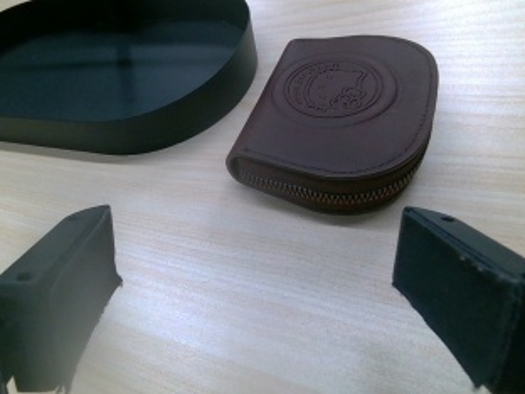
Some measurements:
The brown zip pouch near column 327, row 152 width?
approx. 3.3 in

